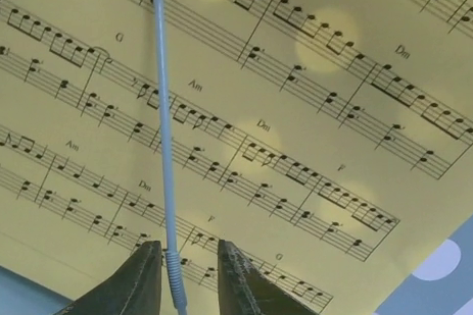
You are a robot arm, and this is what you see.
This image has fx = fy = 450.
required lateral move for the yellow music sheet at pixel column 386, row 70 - right
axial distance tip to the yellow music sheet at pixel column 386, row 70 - 1.9 inches
